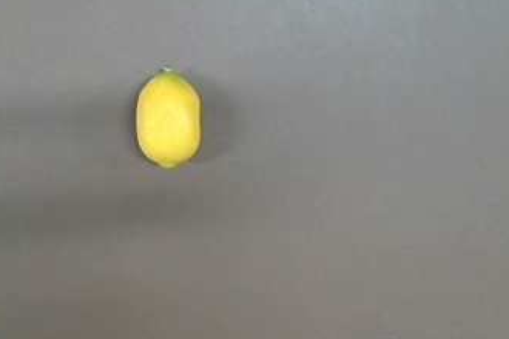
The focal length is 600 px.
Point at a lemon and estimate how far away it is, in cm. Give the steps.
Location: (168, 108)
Endpoints: (168, 67), (168, 167)
Size in the image = 167 - 67 = 100 px
Real size ~ 9.4 cm
Depth = focal length * real size / size in the image = 600 * 9.4 / 100 = 56.4 cm
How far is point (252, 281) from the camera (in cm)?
62.5
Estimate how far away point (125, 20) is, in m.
0.58
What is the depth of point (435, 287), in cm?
62.5
